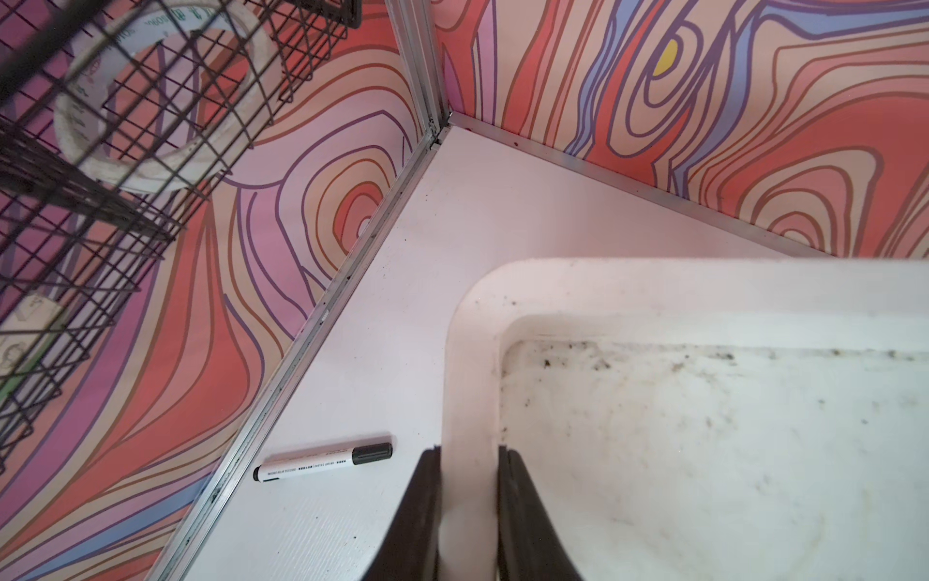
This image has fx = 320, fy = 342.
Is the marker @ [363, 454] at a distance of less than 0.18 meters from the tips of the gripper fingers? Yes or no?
No.
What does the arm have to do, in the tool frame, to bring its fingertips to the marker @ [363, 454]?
Left: 0.105 meters, down: 0.203 meters, forward: 0.158 meters.
